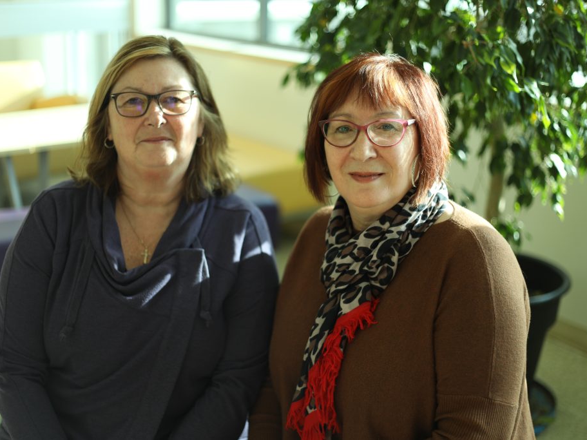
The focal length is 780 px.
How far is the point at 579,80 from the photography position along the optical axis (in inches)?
104

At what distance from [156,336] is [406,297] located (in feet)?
1.84

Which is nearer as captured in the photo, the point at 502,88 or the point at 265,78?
the point at 502,88

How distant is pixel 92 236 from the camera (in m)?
1.70

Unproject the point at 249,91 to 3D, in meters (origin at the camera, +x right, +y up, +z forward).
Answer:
(-0.31, 0.90, 5.40)

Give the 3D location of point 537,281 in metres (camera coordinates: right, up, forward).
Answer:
(0.85, -0.21, 2.70)

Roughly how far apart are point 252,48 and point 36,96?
1549 mm

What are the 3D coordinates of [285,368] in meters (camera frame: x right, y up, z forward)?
(-0.02, -0.32, 1.65)

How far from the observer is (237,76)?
551cm

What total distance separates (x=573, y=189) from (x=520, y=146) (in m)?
1.11

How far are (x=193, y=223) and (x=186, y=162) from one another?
0.48 ft

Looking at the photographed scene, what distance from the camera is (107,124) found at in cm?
181

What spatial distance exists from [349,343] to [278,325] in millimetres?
237

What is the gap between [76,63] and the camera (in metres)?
6.68

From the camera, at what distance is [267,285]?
68.6 inches

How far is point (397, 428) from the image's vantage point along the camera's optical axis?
1.44m

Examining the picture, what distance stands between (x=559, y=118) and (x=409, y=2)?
0.52 m

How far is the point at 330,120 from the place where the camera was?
59.0 inches

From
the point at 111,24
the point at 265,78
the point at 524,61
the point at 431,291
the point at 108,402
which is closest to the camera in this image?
the point at 431,291

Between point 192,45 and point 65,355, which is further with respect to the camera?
point 192,45

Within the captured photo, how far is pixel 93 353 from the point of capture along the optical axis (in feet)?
5.49

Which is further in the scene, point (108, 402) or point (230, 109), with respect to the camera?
point (230, 109)

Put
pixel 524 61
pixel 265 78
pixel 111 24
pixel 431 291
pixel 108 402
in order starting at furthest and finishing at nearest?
pixel 111 24 → pixel 265 78 → pixel 524 61 → pixel 108 402 → pixel 431 291
